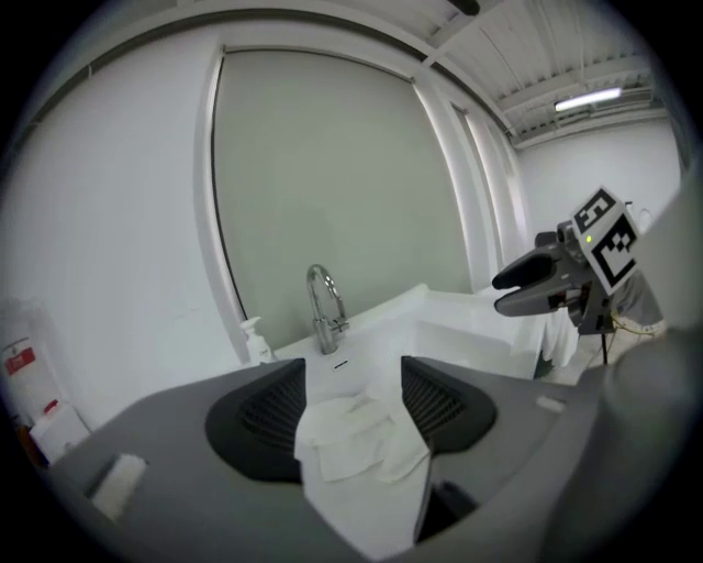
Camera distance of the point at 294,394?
approximately 7.2 cm
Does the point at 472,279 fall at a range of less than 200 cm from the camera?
yes
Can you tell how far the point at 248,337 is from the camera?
approximately 33.9 cm
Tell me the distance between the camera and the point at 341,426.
approximately 30.3 cm
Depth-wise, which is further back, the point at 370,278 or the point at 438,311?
the point at 370,278
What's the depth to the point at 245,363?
approximately 39.3 cm
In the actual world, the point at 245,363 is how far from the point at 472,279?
approximately 150.9 cm
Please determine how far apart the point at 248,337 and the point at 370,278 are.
approximately 52.9 cm
